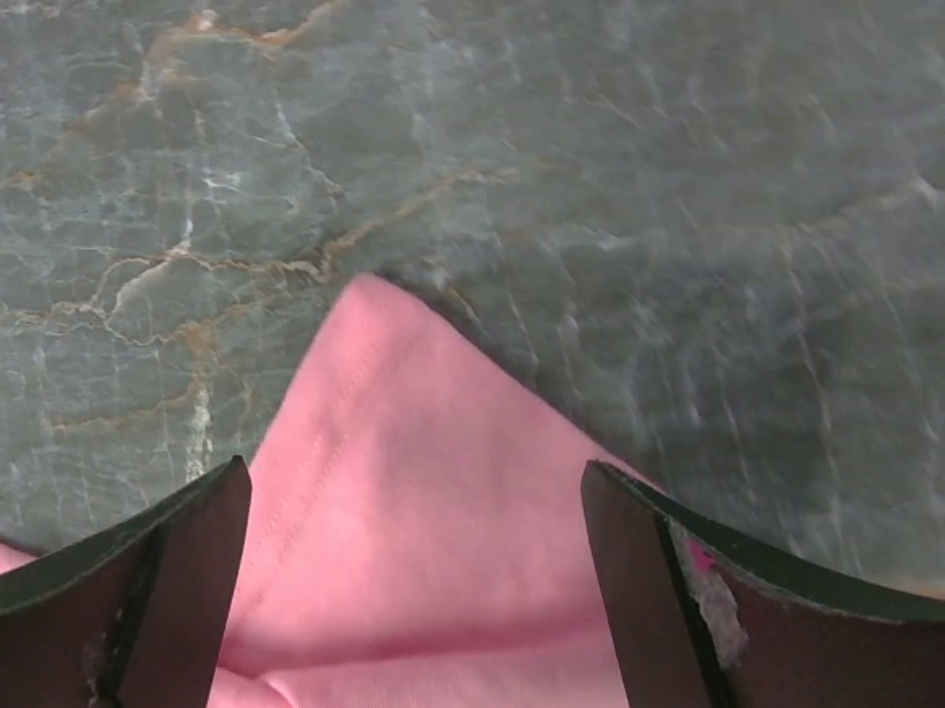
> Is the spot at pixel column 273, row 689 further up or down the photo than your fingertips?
down
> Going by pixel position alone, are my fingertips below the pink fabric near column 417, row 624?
no
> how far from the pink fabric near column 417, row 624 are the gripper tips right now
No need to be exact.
5 centimetres
